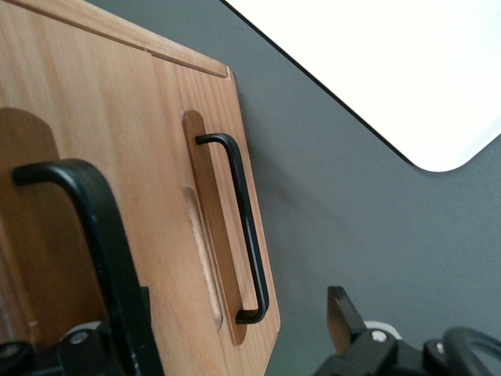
In the plane normal to the approach direction, the tool must move to align with the thin black bar handle at pixel (246, 316) by 0.2 centimetres to the right and 7.6 centimetres down.
Moving straight along its axis, the tool tip reaches the level of the thin black bar handle at pixel (246, 316) after 10.6 centimetres.
